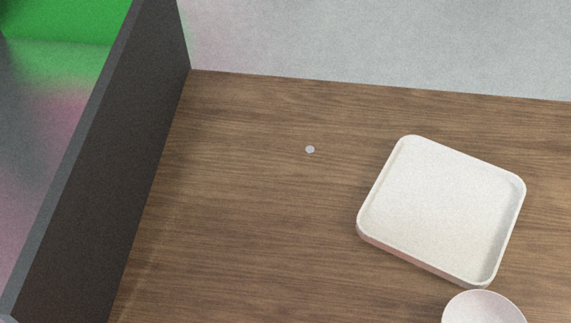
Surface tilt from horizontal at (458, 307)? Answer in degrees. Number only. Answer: 46
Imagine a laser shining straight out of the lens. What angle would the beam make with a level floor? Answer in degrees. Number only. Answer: 55
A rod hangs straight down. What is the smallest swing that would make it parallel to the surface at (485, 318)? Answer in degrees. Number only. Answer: 61
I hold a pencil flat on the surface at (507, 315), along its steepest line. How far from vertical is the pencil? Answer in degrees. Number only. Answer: 40
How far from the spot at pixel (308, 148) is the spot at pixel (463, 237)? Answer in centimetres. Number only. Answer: 34.2
